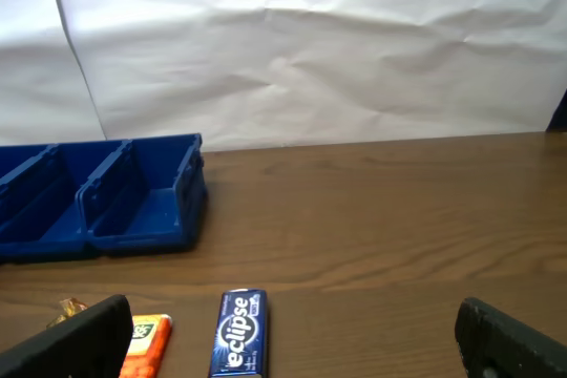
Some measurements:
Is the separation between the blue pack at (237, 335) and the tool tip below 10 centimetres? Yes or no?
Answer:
No.
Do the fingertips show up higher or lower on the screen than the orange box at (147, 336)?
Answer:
Higher.
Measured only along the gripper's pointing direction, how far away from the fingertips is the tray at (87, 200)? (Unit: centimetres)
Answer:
23.0 centimetres.
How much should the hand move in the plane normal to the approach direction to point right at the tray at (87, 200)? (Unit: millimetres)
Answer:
220 millimetres left, 100 millimetres down.
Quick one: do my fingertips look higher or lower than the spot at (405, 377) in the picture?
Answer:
Higher.
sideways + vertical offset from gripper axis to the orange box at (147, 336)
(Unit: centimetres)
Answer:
11.9 centimetres left, 15.3 centimetres down.
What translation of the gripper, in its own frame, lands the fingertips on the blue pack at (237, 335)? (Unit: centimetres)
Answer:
4.6 centimetres left, 14.3 centimetres down, 10.2 centimetres forward.
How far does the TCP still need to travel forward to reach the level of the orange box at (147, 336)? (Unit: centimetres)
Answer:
10.8 centimetres.
